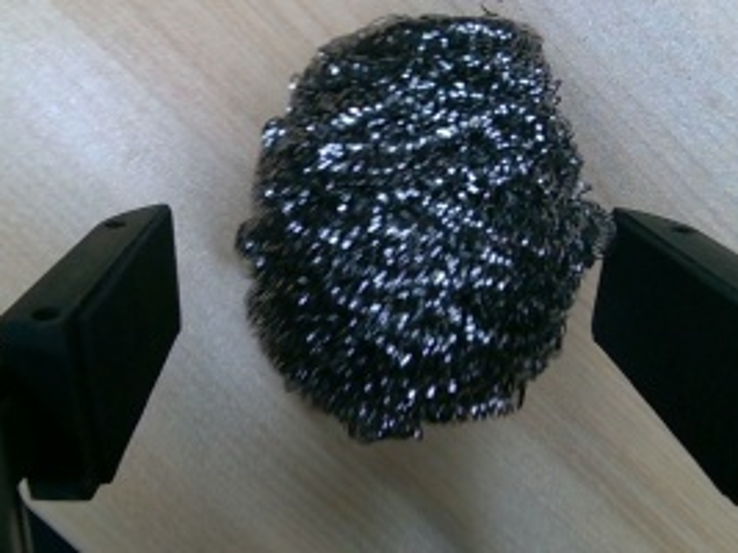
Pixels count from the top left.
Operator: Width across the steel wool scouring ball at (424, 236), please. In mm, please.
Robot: 52mm.
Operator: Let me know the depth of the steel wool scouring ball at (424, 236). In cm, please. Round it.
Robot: 8cm.
